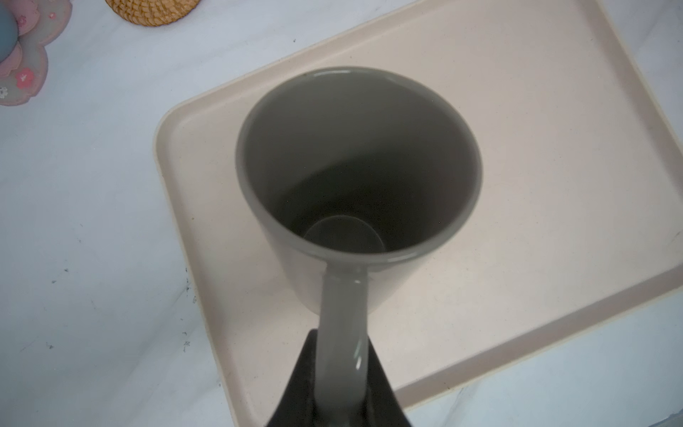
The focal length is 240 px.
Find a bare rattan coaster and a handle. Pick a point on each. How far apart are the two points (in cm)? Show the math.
Bare rattan coaster: pixel (155, 18), depth ~ 21.6 cm
Handle: pixel (340, 387), depth ~ 5.6 cm
Offset in the image plane ~ 25.9 cm
Depth offset = 21.6 - 5.6 = 16.0 cm
Total distance = sqrt(offset in the image plane**2 + depth offset**2) = sqrt(25.9**2 + 16.0**2) = 30.4 cm
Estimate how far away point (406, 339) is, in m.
0.184
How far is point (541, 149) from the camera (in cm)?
19.4
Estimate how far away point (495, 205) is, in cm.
19.1
